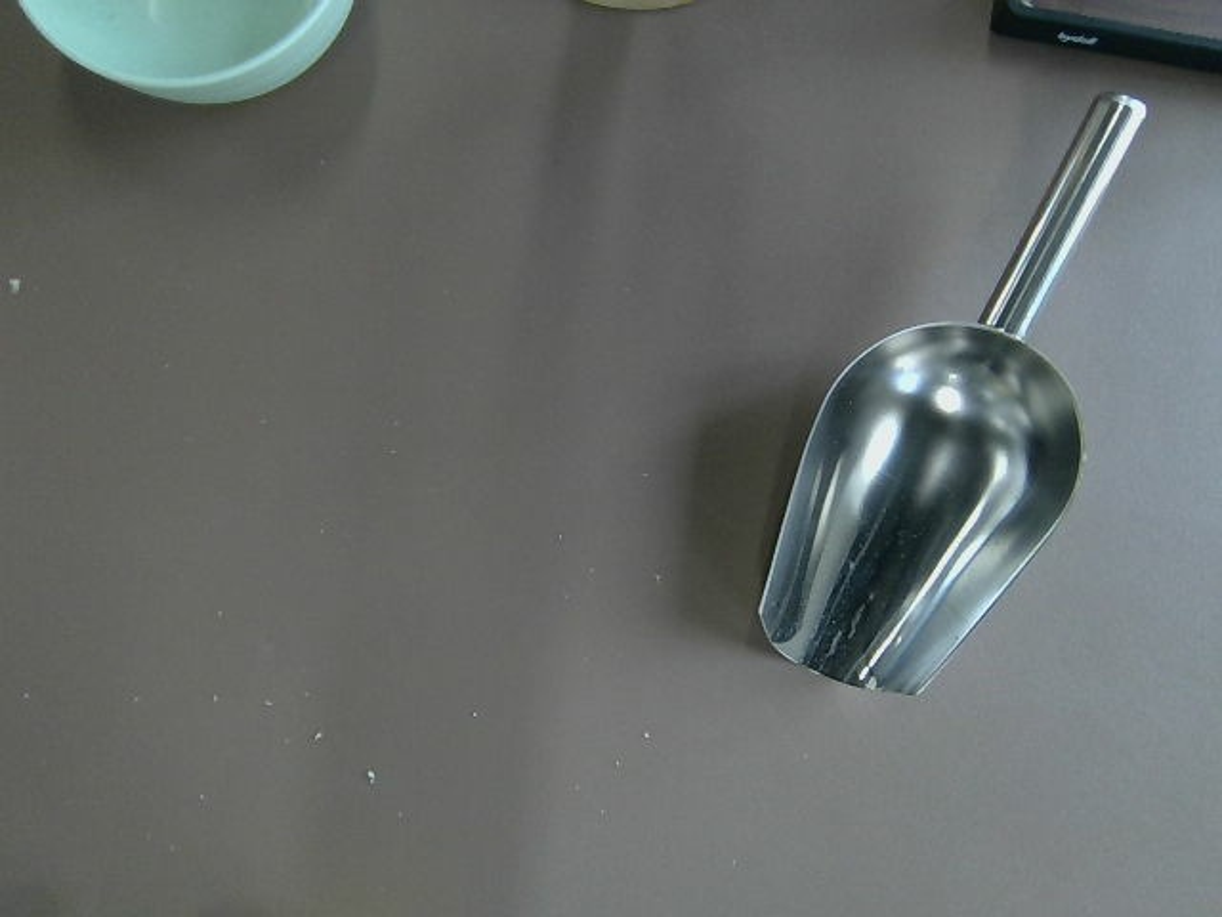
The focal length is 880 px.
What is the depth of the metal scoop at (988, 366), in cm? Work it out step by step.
Physical size ~ 23.6 cm
Edge pixels: (833, 678), (1123, 97)
Apparent size = sqrt((1123 - 833)**2 + (678 - 97)**2) = 649 px
Distance from the camera = focal length * physical size / apparent size = 880 * 23.6 / 649 = 32.0 cm
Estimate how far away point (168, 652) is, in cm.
36.4
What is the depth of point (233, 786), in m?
0.361
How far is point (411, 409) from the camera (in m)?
0.367
